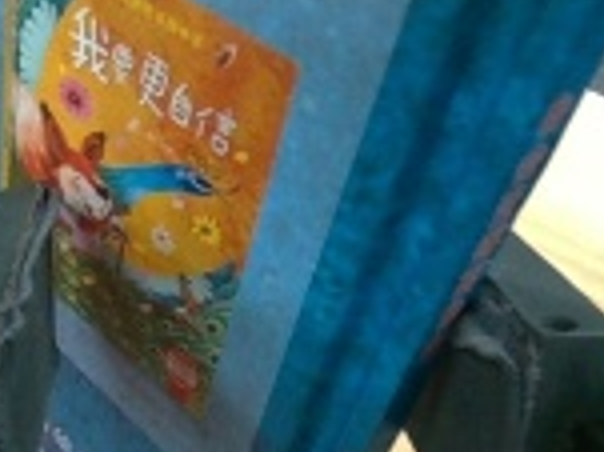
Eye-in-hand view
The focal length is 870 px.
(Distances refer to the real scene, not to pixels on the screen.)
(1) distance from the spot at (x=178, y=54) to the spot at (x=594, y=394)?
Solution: 44 millimeters.
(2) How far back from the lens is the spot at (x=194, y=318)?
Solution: 87 millimeters.
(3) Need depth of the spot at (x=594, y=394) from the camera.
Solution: 75 millimeters.
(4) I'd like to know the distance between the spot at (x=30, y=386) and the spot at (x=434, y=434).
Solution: 39 millimeters.
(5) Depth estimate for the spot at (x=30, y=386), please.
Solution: 80 millimeters.
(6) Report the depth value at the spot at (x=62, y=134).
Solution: 91 millimeters.
